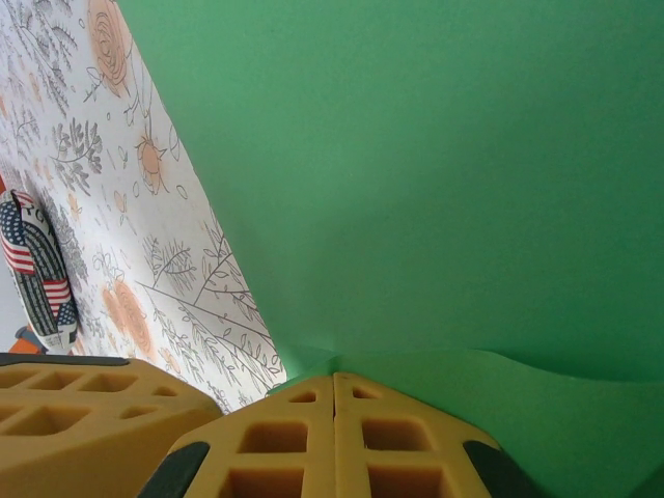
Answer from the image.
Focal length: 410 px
The depth at the surface at (409, 175) is 6.2 centimetres.
The depth at the paper at (415, 156) is 6.0 centimetres.
The depth at the surface at (624, 376) is 4.8 centimetres.
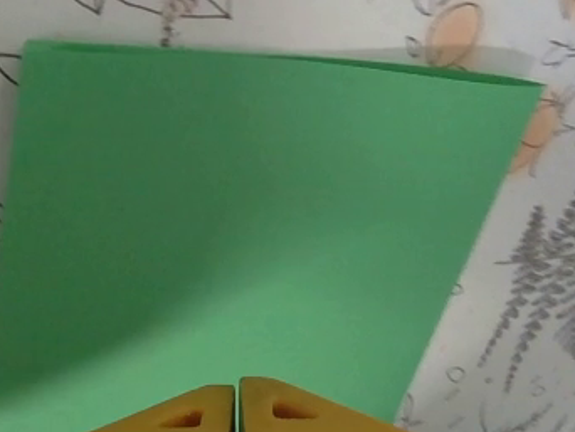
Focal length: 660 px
The depth at the sheet at (249, 219) is 10.1 centimetres.
The depth at the surface at (508, 389) is 20.6 centimetres.
The depth at the surface at (565, 365) is 22.7 centimetres.
